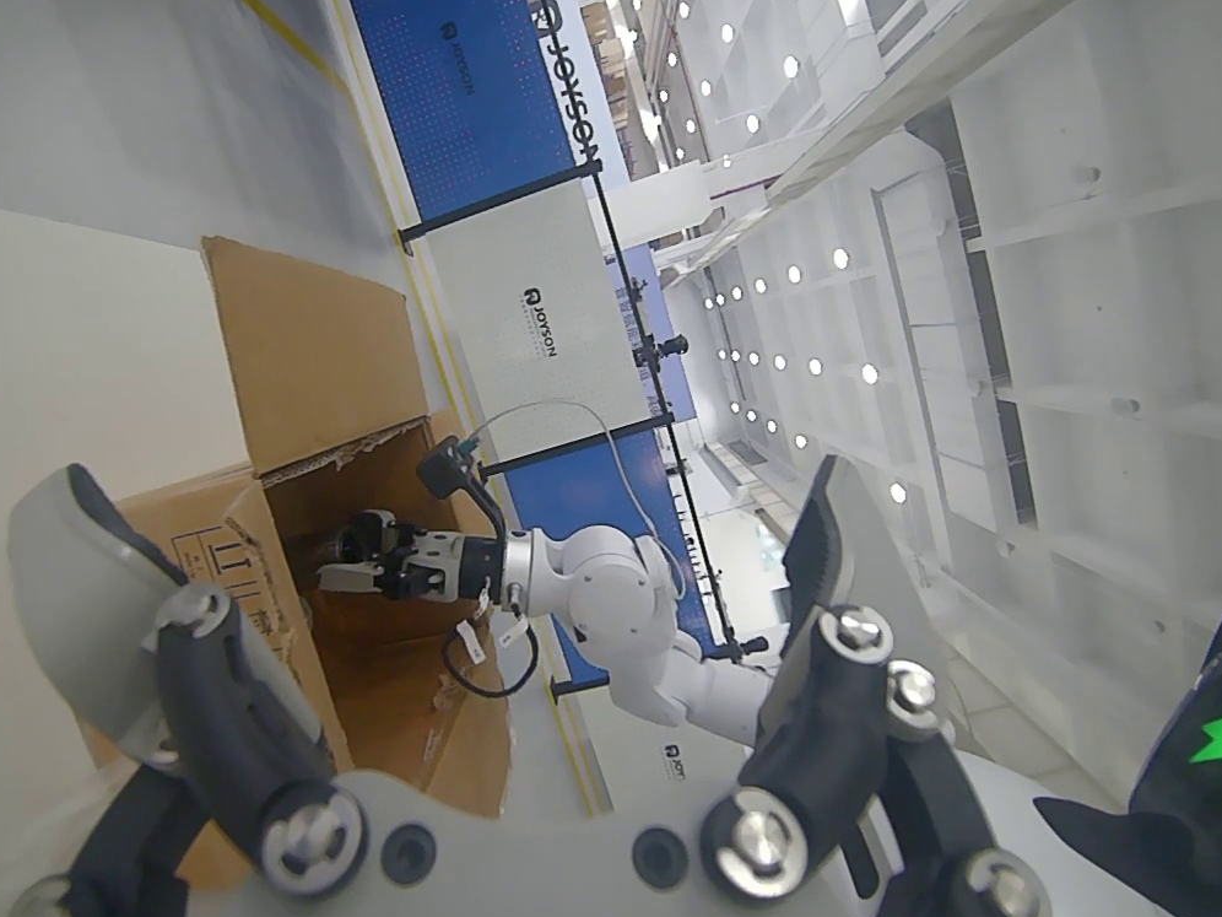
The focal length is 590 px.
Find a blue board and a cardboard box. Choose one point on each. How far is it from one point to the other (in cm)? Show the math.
Blue board: at (439, 0), depth ≈ 302.1 cm
Cardboard box: at (319, 348), depth ≈ 37.1 cm
Difference across the image ≈ 230.1 cm
Depth difference = 302.1 − 37.1 = 265.0 cm
Straight-line distance = √(difference across the image² + depth difference²) = √(230.1² + 265.0²) = 351.0 cm
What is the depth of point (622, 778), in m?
3.69
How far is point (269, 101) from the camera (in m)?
2.16
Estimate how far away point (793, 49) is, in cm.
530.4
